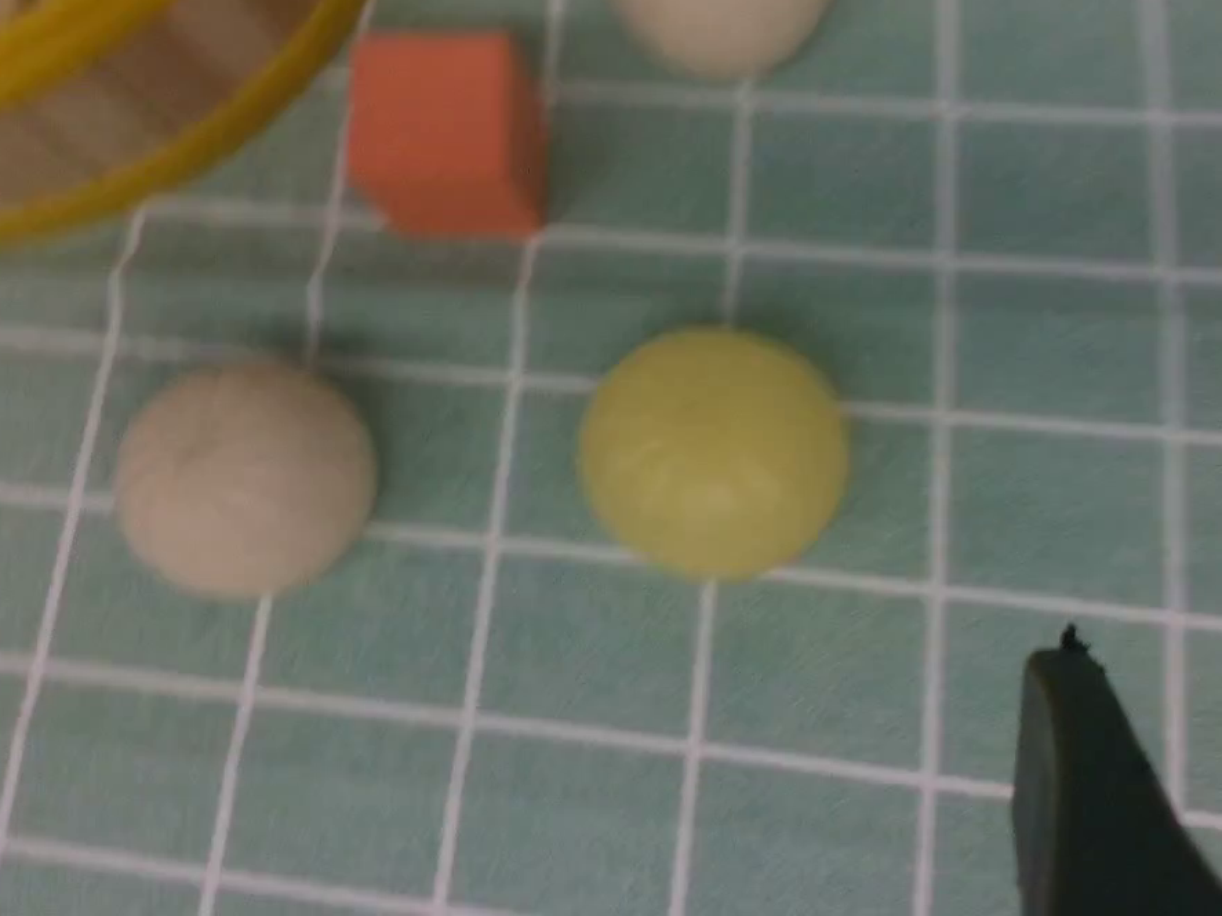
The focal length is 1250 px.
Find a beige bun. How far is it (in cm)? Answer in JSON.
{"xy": [243, 479], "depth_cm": 25.4}
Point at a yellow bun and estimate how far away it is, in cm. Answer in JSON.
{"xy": [713, 450], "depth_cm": 24.2}
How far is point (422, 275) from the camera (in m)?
0.302
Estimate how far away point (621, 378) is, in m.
0.256
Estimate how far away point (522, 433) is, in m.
0.288
